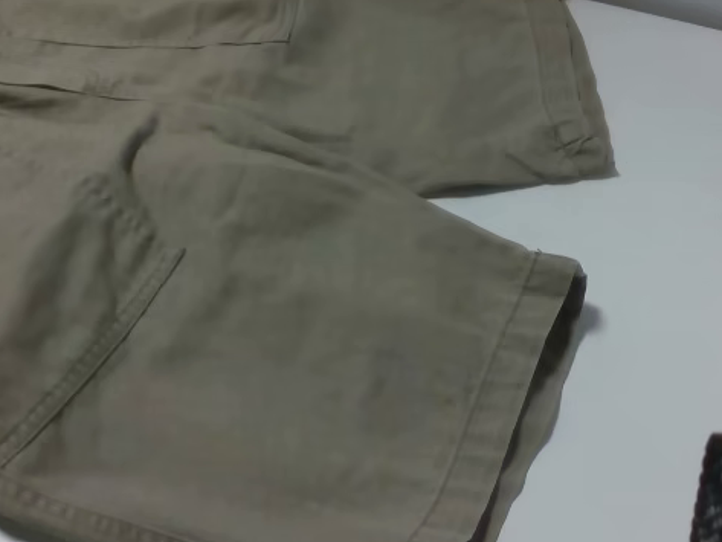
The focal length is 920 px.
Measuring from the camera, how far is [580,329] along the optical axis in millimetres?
467

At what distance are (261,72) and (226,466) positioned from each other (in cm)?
27.7

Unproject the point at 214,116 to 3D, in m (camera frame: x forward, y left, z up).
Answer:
(0.542, 0.087, 0.091)

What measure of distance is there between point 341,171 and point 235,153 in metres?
0.060

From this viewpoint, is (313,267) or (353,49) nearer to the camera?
(313,267)

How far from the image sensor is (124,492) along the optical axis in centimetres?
38.5

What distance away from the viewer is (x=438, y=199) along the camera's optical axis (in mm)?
525

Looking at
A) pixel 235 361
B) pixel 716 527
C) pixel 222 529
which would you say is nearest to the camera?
pixel 716 527

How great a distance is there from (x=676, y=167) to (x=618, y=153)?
1.30 inches

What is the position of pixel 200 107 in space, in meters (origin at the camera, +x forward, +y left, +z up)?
(0.547, 0.096, 0.098)

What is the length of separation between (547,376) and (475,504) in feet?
0.264

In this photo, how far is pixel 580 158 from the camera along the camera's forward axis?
0.551m

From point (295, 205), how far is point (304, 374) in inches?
4.04

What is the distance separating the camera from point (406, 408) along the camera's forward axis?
42.3 centimetres

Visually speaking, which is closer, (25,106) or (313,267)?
(313,267)

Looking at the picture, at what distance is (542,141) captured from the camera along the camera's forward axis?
558 mm

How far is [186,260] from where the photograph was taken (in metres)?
0.466

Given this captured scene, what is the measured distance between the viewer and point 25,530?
14.92 inches

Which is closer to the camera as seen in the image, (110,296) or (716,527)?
(716,527)

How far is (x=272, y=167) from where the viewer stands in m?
0.501

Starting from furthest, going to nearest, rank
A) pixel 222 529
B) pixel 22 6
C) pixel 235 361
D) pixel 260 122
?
pixel 22 6, pixel 260 122, pixel 235 361, pixel 222 529

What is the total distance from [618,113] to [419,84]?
12.4 centimetres

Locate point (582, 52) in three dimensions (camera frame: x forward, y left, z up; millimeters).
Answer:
(623, -146, 144)
